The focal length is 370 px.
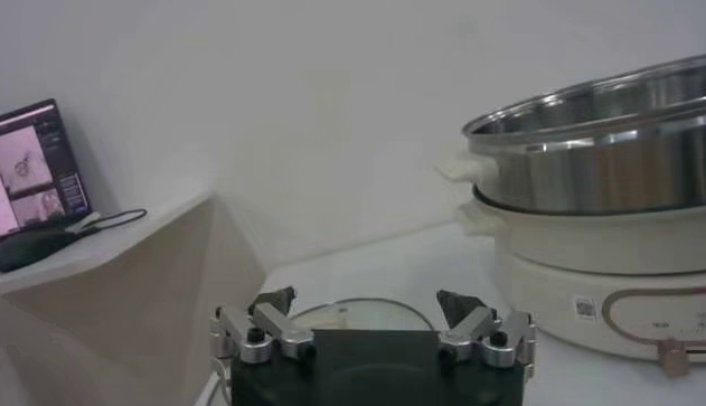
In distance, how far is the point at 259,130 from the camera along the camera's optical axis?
0.753 m

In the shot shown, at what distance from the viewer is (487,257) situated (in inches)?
23.29

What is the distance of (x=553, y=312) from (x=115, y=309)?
93.9 centimetres

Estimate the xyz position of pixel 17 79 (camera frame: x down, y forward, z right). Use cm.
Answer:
(-25.8, 76.7, -70.4)

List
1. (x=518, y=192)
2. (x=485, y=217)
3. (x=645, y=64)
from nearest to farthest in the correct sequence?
(x=518, y=192) < (x=485, y=217) < (x=645, y=64)

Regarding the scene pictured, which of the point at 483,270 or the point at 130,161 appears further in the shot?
the point at 130,161

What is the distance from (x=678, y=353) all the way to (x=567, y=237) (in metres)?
0.124

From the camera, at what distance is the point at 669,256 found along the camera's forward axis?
283 millimetres

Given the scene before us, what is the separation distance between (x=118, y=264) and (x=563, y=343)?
90.0 cm

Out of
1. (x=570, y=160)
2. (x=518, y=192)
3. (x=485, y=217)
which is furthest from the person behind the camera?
(x=485, y=217)

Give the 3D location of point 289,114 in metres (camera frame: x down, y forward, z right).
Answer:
(-0.177, 0.740, -0.128)

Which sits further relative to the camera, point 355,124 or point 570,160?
point 355,124

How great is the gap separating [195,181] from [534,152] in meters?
0.687

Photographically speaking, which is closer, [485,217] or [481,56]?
[485,217]

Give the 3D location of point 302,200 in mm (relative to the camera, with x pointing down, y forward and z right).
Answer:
(-5, 781, -107)

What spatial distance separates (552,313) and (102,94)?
889 millimetres

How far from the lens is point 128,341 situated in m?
0.899

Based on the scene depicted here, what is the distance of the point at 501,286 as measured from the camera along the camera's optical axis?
459 millimetres

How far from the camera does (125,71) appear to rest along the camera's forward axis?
74.4 cm

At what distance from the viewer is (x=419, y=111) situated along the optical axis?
71.9 cm

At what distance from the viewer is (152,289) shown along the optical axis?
2.817 ft

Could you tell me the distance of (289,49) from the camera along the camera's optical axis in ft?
2.333

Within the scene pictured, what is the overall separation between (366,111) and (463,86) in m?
0.191
